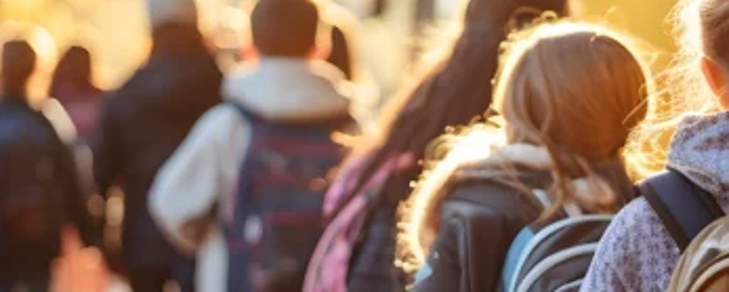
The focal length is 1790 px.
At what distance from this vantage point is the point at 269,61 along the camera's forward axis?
528 cm

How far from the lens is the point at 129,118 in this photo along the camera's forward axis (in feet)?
21.0

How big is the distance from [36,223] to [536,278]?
5.08 meters

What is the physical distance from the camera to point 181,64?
20.7ft

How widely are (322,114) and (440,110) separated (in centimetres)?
132

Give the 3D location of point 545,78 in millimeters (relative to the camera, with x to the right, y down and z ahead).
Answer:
(316, -118, 3120)

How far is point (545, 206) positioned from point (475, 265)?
0.16 metres

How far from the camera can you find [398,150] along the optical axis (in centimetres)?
399

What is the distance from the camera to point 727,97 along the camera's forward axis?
2.41 m

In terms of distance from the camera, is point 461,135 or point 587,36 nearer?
point 587,36

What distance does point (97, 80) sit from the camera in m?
9.72

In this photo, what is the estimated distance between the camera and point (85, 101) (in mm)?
9381

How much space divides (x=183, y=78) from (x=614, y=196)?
336 centimetres

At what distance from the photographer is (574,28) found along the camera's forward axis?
10.5 feet

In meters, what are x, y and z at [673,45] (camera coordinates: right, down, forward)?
(1.14, -0.37, 6.59)

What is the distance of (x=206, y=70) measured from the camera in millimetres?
6341

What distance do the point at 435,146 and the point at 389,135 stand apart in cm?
15

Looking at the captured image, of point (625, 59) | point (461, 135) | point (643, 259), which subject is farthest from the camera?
point (461, 135)

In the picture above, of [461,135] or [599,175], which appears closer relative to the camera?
[599,175]

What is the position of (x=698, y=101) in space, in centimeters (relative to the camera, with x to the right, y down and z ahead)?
(51, -7, 273)

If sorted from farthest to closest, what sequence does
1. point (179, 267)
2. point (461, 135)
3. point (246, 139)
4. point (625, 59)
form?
1. point (179, 267)
2. point (246, 139)
3. point (461, 135)
4. point (625, 59)

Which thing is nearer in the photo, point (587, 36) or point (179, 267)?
point (587, 36)

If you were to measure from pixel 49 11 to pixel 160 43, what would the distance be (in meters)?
19.4
